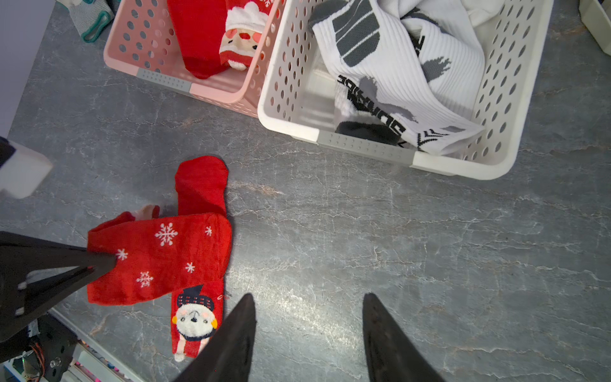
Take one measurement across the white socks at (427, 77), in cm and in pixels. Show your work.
Real size ≈ 15.3 cm
Opposite edges: (335, 77), (481, 77)
Size in pixels = 481 - 335 = 146 px
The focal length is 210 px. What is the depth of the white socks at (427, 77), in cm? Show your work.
Distance from the camera = focal length × real size / size in pixels = 210 × 15.3 / 146 = 22.0 cm
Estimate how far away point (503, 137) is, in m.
0.17
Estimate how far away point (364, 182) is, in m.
0.26
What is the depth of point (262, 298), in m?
0.27
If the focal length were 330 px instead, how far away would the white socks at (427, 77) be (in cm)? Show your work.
Distance from the camera = focal length × real size / size in pixels = 330 × 15.3 / 146 = 34.6 cm
